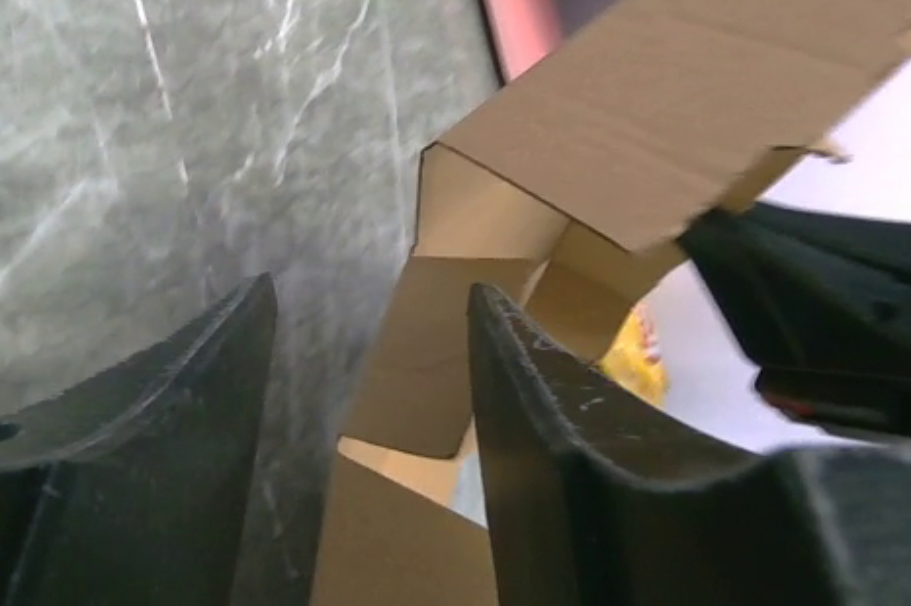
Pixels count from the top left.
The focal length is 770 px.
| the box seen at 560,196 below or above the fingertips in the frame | above |
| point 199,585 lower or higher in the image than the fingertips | lower |
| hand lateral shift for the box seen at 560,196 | right: 0.032 meters |
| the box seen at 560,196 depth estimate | 0.124 meters |
